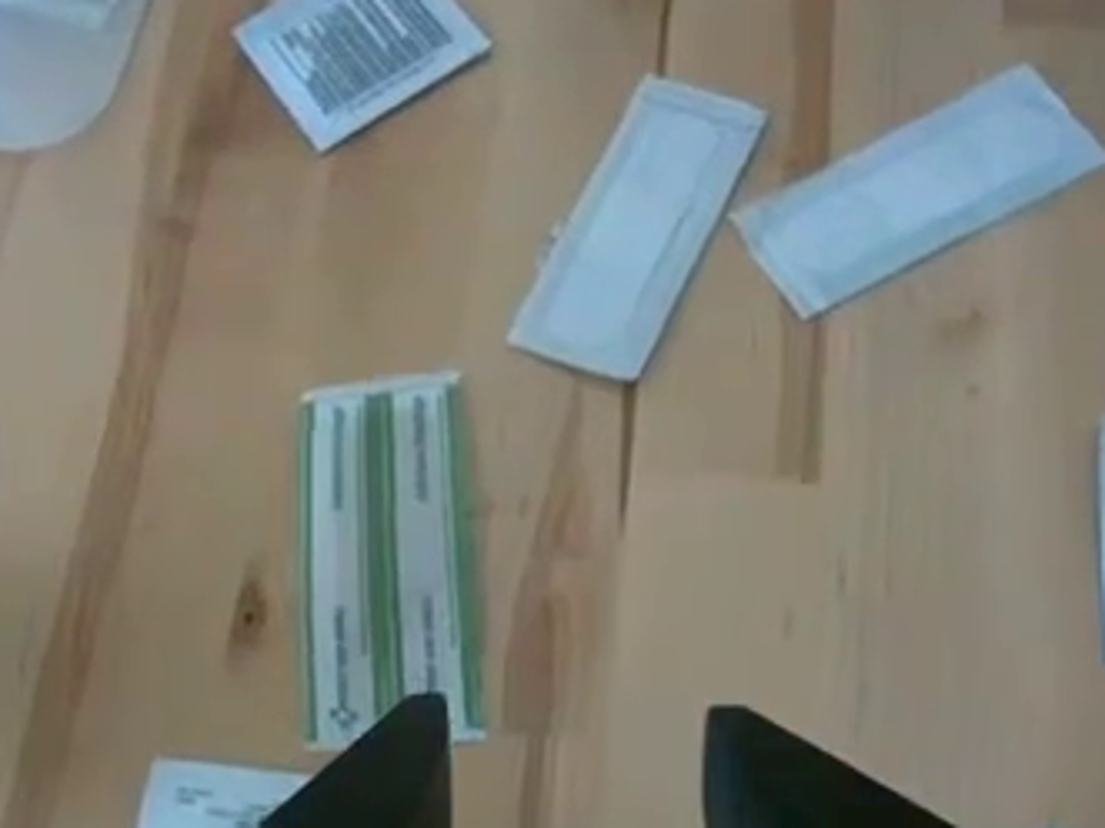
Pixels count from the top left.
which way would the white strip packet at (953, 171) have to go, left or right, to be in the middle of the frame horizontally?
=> Left
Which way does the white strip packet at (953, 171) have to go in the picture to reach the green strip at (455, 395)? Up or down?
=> Down
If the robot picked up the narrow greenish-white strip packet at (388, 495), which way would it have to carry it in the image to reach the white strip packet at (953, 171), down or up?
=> Up
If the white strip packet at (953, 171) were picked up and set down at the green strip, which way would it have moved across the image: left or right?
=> Left
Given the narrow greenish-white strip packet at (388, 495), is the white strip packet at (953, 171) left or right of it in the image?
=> Right
